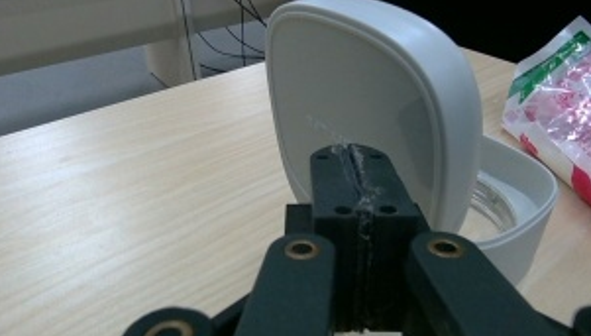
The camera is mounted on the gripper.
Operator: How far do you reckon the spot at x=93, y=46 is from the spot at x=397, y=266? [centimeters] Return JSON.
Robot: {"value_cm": 165.4}
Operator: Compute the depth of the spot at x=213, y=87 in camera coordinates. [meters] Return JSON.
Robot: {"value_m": 0.493}
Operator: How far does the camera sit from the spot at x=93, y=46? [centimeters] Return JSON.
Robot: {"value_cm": 149.6}
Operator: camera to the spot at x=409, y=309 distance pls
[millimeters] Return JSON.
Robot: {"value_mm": 77}
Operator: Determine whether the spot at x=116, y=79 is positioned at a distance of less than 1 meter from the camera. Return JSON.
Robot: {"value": false}
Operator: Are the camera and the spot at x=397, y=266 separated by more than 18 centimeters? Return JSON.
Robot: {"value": false}
